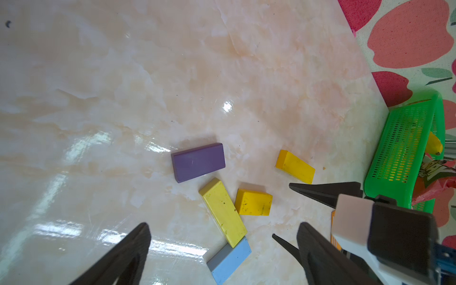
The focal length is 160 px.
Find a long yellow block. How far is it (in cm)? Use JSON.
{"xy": [214, 193], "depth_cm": 19.5}
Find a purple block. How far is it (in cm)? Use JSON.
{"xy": [197, 161], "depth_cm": 18.0}
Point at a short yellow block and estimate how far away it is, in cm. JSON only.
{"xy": [254, 202], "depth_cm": 23.2}
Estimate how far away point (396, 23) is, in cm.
36.9
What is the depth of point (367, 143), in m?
0.46
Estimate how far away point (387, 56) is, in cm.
43.5
